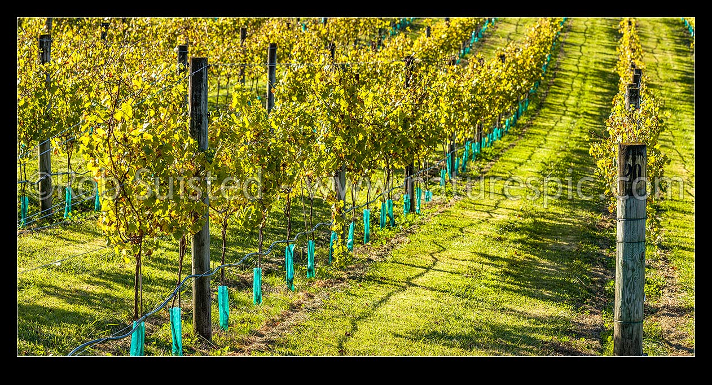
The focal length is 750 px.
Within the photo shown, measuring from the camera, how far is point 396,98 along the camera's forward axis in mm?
13250

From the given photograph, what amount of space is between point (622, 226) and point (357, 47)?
21858 mm

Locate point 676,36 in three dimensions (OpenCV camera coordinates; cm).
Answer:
(1830, -892, 4269)

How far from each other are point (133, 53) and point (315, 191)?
8.06 meters

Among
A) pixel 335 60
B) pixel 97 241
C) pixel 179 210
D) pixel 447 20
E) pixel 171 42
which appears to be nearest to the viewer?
pixel 179 210

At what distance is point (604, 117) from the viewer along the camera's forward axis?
1055 inches

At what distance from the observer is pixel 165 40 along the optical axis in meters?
24.8

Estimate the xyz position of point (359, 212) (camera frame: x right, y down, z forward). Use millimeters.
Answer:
(62, 401, 14945)

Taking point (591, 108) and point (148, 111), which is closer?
point (148, 111)

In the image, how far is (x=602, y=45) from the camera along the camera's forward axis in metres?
40.0

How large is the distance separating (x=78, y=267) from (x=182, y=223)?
12.0ft

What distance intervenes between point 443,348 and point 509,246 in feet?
15.4

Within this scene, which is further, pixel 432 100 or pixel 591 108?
pixel 591 108

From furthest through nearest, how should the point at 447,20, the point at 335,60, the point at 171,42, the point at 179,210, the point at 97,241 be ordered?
the point at 447,20 → the point at 171,42 → the point at 335,60 → the point at 97,241 → the point at 179,210

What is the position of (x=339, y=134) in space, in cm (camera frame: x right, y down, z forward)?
(-24, -86, 1113)

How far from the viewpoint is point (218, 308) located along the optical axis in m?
9.08

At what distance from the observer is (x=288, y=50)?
84.3 feet

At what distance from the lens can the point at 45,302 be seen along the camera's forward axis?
9266 millimetres

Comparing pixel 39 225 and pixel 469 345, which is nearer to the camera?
pixel 469 345

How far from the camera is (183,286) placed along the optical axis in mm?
10148

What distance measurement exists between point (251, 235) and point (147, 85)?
16.8 feet

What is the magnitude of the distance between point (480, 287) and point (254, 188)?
3580mm

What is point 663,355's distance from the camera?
27.8 feet
